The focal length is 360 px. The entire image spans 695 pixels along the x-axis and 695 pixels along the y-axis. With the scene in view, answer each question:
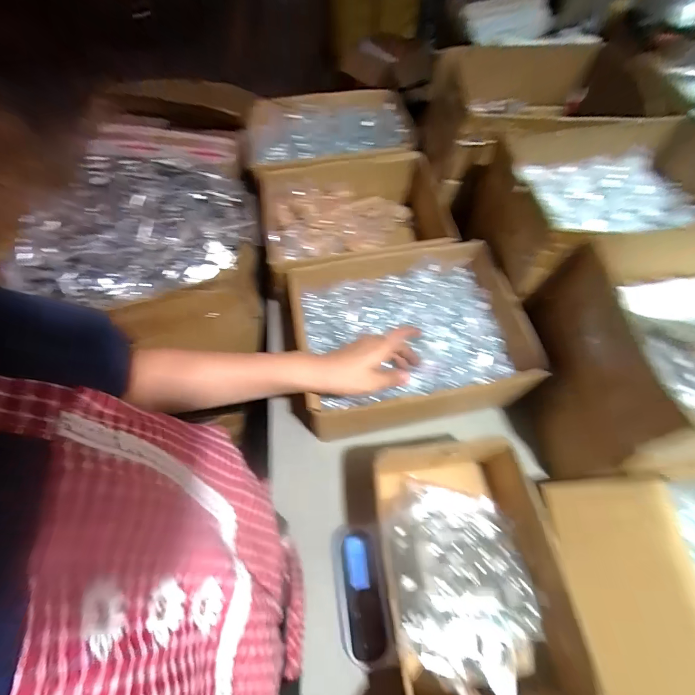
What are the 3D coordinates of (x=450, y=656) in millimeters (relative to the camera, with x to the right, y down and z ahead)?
(102, 304, 356)

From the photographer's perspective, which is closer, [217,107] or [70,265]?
[70,265]

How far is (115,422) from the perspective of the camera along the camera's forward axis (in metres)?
0.22

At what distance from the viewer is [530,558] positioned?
0.40 m

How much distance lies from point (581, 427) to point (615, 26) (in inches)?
30.19

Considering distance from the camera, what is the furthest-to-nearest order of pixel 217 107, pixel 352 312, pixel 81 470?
pixel 217 107 → pixel 352 312 → pixel 81 470

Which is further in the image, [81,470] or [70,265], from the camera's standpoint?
[70,265]

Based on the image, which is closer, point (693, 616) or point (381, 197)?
point (693, 616)

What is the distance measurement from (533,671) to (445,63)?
33.67 inches

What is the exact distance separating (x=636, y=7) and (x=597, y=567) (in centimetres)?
95.1

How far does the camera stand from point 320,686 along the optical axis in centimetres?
43.3

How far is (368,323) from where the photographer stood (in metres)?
0.55

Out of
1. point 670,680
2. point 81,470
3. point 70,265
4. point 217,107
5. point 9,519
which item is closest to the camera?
point 9,519

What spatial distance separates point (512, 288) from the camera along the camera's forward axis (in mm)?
520

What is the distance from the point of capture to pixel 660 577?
0.37m

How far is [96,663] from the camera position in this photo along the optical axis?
154 mm

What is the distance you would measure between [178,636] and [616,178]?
30.47 inches

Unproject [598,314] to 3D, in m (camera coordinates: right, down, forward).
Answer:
(0.309, -0.041, 0.445)

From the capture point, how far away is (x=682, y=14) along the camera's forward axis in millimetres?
657

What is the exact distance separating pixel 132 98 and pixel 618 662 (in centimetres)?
142.5

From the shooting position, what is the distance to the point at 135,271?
63.8 centimetres

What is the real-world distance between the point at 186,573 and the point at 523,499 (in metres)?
0.35

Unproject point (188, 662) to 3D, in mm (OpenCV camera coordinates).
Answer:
(-90, 178, 204)
